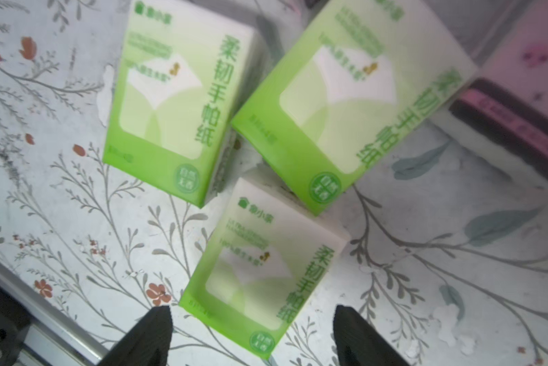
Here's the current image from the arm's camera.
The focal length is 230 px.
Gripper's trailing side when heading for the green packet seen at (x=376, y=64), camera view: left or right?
Left.
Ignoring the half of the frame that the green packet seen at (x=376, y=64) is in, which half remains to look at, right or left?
Left.
